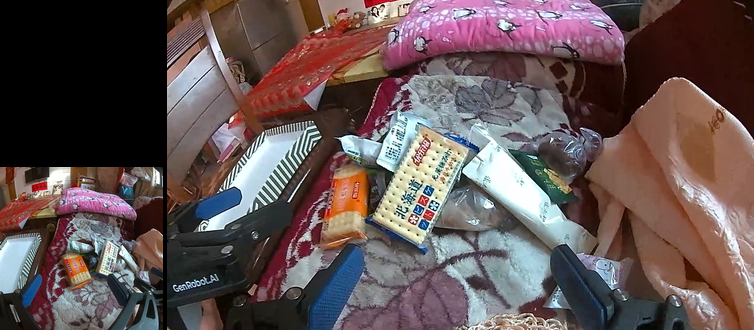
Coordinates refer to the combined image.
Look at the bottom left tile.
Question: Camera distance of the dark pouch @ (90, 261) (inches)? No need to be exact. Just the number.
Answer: 9

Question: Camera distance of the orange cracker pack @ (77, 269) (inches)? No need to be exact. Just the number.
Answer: 8

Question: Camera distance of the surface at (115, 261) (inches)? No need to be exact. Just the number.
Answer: 9

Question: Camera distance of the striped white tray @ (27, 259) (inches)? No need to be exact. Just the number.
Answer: 7

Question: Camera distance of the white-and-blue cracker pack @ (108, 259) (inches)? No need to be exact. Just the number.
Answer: 9

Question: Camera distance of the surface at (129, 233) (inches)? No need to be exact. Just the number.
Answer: 18

